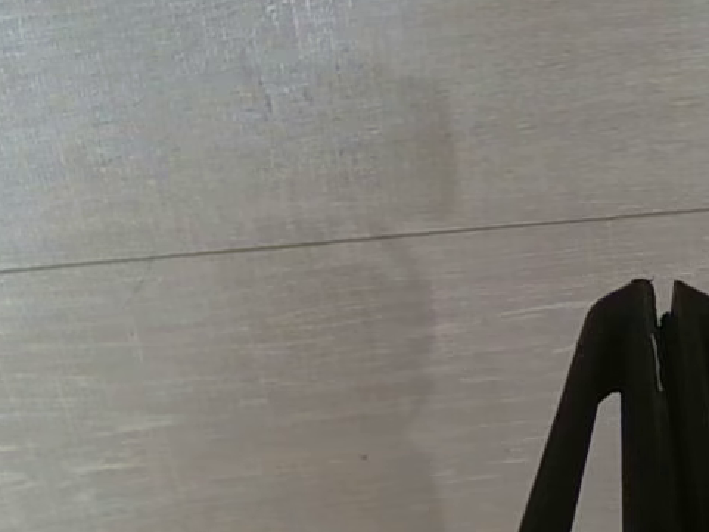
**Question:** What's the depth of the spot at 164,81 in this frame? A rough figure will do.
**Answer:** 0.45 m

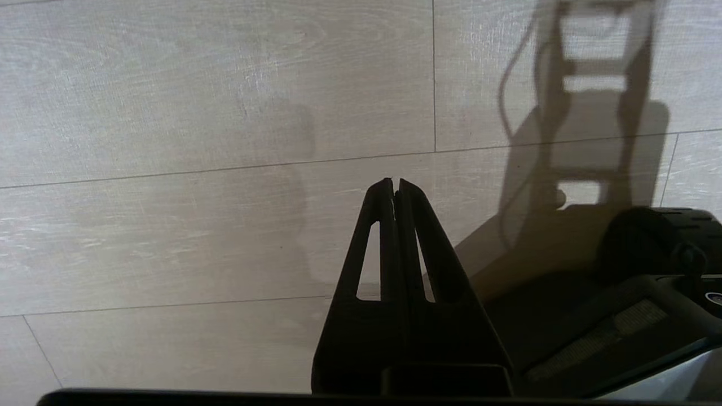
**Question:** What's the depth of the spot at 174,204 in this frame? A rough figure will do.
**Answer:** 0.47 m

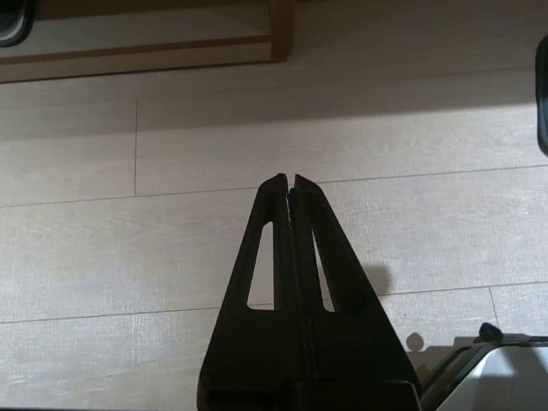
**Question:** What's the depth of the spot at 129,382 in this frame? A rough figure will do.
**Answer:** 0.61 m

